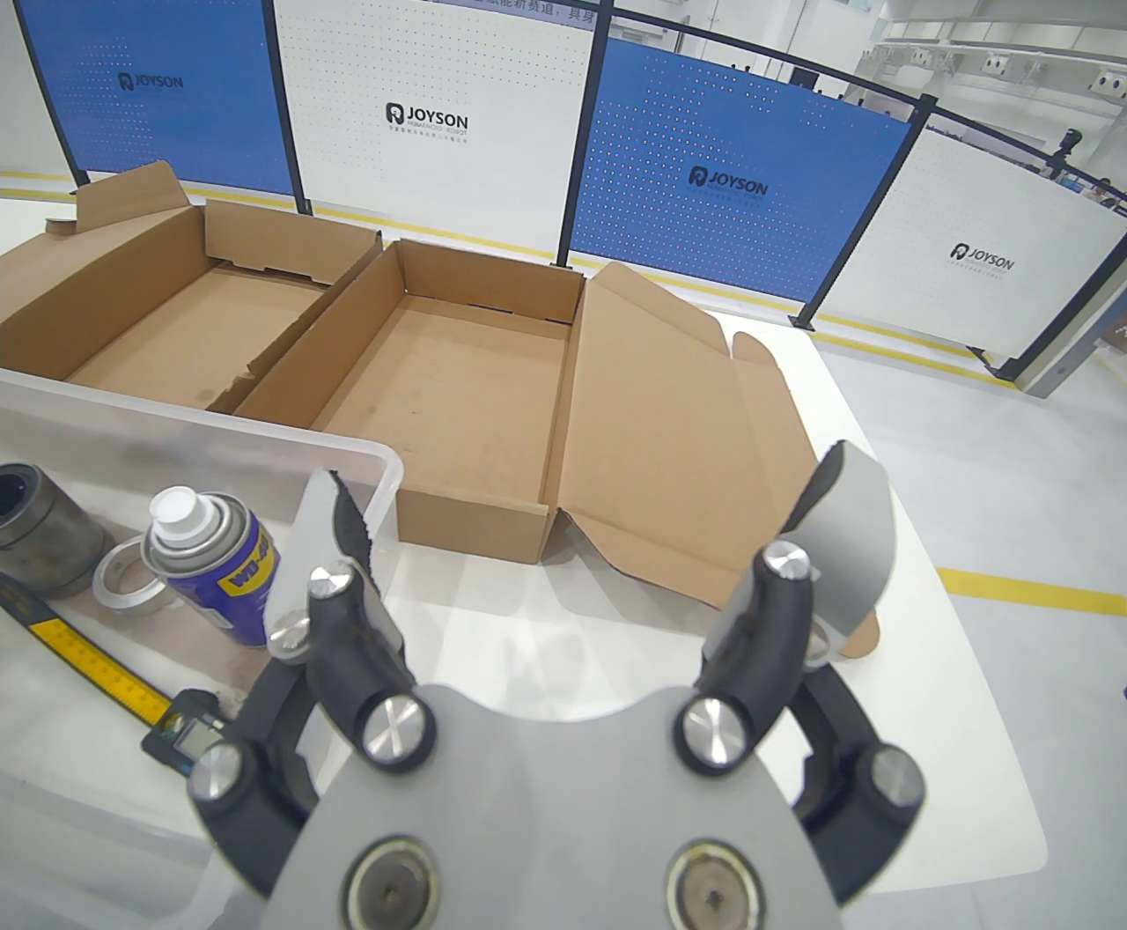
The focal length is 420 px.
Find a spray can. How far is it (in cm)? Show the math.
Position in the image: (205, 543)
Edge pixels: (185, 598), (255, 516)
Span in pixels = sqrt((255 - 185)^2 + (598 - 516)^2) = 108 px
Actual span: about 4.5 cm
Distance from the camera = focal length * actual span / span in pixels = 420 * 4.5 / 108 = 17.5 cm
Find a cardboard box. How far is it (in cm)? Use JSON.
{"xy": [522, 392], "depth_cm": 41.4}
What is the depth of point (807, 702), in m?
0.077
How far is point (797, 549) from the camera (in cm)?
8.1
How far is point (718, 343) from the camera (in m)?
0.512
